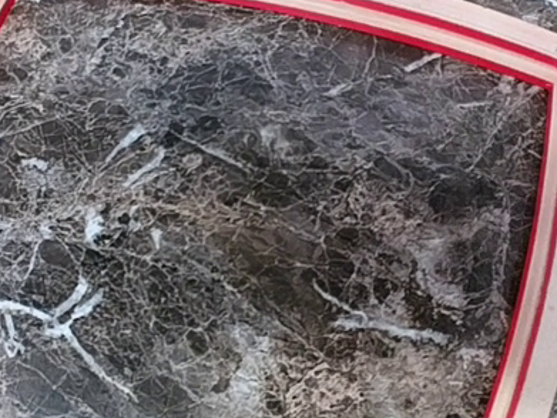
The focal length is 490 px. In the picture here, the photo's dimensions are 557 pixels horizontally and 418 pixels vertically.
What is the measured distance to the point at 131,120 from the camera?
0.713 feet

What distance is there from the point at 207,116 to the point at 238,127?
0.62 inches

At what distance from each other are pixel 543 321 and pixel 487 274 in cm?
3.2

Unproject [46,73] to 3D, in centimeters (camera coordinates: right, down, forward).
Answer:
(-11.9, -7.1, 22.7)

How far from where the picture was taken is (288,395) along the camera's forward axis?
187 millimetres

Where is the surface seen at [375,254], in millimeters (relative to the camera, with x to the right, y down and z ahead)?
(40, 19, 198)

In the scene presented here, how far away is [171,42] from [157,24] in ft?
0.046

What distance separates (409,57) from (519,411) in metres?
0.162

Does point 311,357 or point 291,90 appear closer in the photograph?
point 311,357

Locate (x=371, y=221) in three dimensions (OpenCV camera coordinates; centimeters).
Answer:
(3.9, 0.5, 20.1)

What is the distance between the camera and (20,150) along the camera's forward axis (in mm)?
218

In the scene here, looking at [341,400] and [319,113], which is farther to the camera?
[319,113]

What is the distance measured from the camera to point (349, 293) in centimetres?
19.5

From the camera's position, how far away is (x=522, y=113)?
20.8cm

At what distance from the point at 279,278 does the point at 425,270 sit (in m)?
0.060

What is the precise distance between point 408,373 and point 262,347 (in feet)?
0.198

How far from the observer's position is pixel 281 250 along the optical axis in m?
0.200

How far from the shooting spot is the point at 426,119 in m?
0.210

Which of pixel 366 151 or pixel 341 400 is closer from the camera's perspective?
pixel 341 400

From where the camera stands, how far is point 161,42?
0.226 metres

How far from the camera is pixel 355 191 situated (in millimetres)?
204
